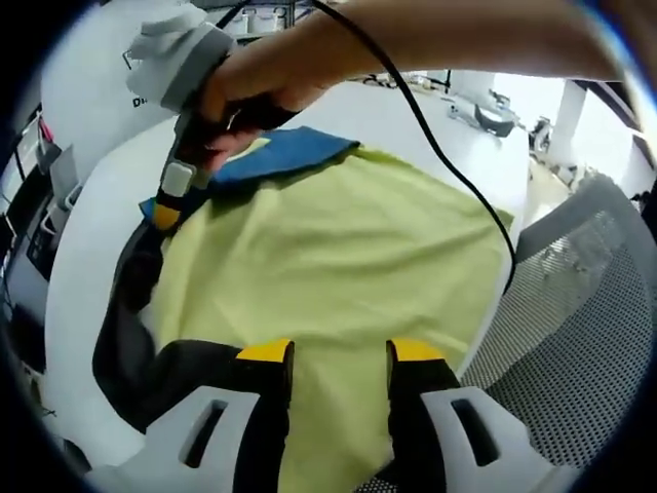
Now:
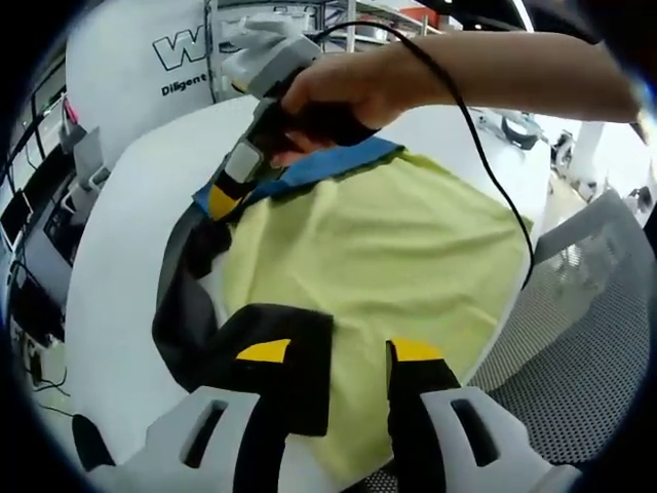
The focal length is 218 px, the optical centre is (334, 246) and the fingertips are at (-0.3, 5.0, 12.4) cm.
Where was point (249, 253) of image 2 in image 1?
[180, 278]
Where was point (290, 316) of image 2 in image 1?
[214, 355]
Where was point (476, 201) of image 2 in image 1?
[444, 197]
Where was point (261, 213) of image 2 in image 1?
[193, 231]
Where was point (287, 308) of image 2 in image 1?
[215, 345]
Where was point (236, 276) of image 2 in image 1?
[166, 306]
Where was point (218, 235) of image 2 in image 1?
[152, 262]
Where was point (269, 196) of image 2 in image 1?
[202, 210]
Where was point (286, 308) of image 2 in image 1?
[213, 345]
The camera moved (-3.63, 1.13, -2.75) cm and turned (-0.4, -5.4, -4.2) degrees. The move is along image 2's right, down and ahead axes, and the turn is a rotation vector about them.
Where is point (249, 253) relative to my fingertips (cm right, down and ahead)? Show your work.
In image 1: (180, 278)
Lens distortion: too large to triangulate
Estimated depth ≈ 17.5 cm
Right of the camera ≈ -7.1 cm
Down from the camera ≈ 0.6 cm
Offset = (right, down, depth) − fingertips = (-7.1, 0.6, 17.5) − (-0.3, 5.0, 12.4) = (-6.8, -4.4, 5.1) cm
Would closing now pinch that exact spot? no
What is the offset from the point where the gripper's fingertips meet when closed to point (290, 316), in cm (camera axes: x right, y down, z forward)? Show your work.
In image 1: (214, 355)
Lens distortion: too large to triangulate
Estimated depth ≈ 13.7 cm
Right of the camera ≈ -2.9 cm
Down from the camera ≈ 4.7 cm
Offset = (right, down, depth) − fingertips = (-2.9, 4.7, 13.7) − (-0.3, 5.0, 12.4) = (-2.6, -0.3, 1.3) cm
Would closing now pinch that exact spot? maybe
